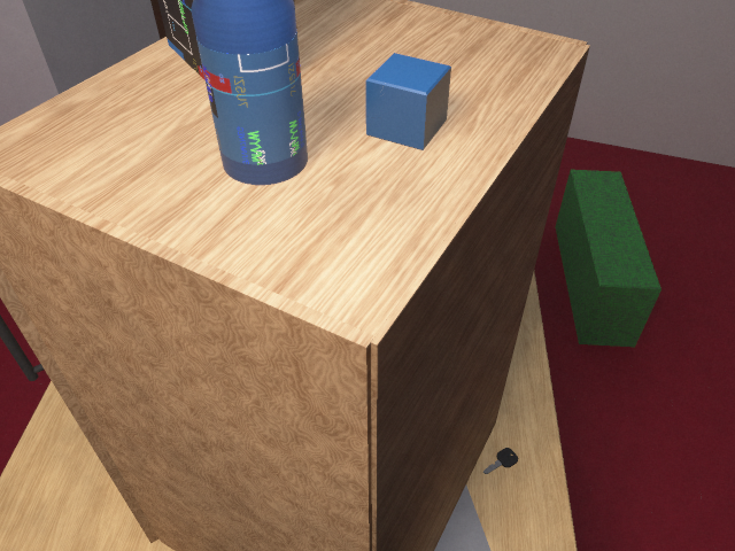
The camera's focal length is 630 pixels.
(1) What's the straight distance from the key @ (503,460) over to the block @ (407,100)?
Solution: 63.8 cm
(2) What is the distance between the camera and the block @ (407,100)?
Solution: 38.8 cm
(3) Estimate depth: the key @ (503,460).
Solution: 88.1 cm
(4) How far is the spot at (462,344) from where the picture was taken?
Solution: 48.1 cm
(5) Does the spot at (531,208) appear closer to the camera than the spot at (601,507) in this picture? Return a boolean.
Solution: true
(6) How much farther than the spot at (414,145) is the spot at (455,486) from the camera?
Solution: 34.9 cm
